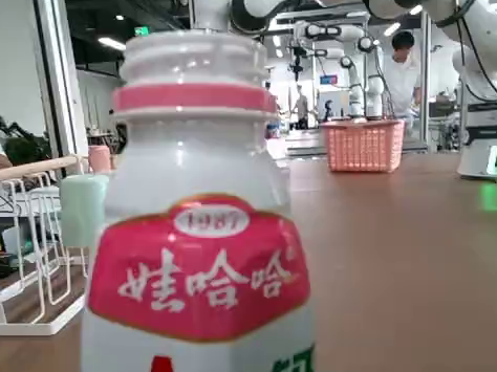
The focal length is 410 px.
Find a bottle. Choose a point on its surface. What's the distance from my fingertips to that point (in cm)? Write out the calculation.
Where the fingertips would meet: at (223, 350), depth ≈ 15.6 cm
Bottle: at (196, 349), depth ≈ 8.2 cm
Ahead = object depth - fingertip depth = 8.2 - 15.6 = -7.4 cm
Right of the fingertips ≈ -0.2 cm
Down from the fingertips ≈ -2.4 cm
Distance = √(ahead² + right² + down²) = √((-7.4)² + (-0.2)² + (-2.4)²) = 7.8 cm
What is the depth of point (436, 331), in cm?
39.9
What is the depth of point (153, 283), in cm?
8.3
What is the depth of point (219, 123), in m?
0.089
